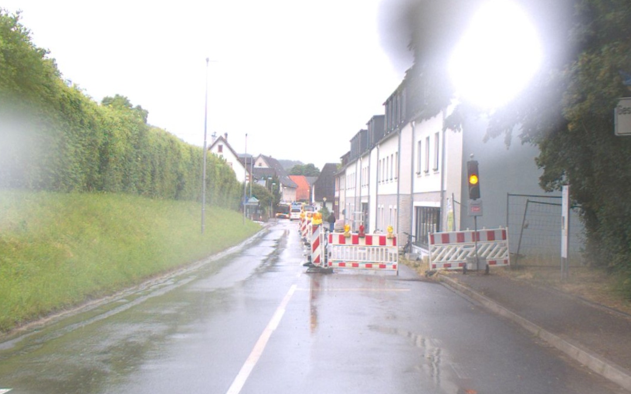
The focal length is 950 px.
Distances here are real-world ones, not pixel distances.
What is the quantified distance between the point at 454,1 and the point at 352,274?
10.0m

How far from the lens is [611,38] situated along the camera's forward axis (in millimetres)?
11855

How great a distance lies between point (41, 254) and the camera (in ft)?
59.8

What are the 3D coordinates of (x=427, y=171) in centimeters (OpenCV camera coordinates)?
(453, -98, 3820)

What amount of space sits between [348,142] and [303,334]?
17.5ft

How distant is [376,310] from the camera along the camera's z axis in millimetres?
25892

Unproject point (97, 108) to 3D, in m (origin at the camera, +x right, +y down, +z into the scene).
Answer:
(-7.70, -2.97, 33.53)

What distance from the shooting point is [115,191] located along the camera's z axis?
37382 mm

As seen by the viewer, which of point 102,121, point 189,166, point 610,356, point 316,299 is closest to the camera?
point 610,356

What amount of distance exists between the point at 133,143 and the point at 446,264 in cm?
2246

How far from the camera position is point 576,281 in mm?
18923

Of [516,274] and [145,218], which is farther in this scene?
[145,218]

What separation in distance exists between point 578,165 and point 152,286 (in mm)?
11461

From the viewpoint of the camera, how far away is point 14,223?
62.1ft

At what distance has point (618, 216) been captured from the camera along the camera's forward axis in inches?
678

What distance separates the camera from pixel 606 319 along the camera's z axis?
1276 centimetres

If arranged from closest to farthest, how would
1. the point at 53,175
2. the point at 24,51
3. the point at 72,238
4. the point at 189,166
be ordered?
the point at 72,238
the point at 24,51
the point at 53,175
the point at 189,166

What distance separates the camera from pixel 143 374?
30.3ft

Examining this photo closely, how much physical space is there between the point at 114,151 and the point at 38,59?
34.8 feet

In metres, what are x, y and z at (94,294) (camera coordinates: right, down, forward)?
(-4.17, 1.76, 17.85)

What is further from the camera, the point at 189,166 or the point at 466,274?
the point at 189,166

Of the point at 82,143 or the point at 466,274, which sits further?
the point at 82,143

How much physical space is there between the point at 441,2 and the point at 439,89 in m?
8.24
